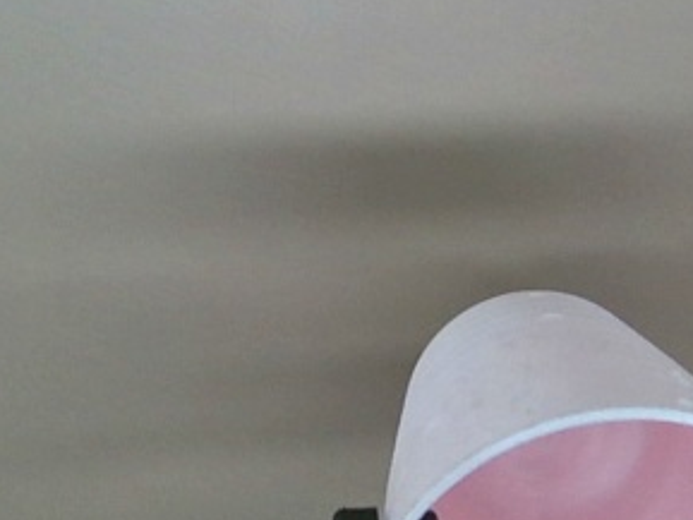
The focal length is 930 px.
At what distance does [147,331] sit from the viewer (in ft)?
1.085

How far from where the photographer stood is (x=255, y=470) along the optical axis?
345mm

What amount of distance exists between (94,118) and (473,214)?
129mm

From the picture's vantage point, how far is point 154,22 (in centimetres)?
30.0

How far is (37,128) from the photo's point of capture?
312mm

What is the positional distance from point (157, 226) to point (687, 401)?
21.3cm

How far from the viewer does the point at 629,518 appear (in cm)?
21.2

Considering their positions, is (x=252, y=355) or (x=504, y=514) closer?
(x=504, y=514)

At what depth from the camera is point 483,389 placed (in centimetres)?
17.0

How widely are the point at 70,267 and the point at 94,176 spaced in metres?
0.033

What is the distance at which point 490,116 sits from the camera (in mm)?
305

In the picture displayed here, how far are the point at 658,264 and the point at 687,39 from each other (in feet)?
0.256

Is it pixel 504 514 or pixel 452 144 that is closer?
pixel 504 514

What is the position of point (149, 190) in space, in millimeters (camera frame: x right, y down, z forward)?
(-65, -23, 316)

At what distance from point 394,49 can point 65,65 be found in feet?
0.346

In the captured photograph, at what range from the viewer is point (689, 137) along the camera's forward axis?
11.97 inches

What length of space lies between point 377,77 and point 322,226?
5.4cm

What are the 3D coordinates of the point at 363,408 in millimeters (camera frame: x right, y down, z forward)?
(7, 53, 336)

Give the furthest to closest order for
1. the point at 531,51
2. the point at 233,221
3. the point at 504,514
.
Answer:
the point at 233,221 → the point at 531,51 → the point at 504,514

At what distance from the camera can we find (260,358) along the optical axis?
332 mm

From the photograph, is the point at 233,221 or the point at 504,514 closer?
the point at 504,514

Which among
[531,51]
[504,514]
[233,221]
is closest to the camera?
[504,514]

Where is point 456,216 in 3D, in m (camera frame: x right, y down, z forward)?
(0.038, -0.015, 0.315)
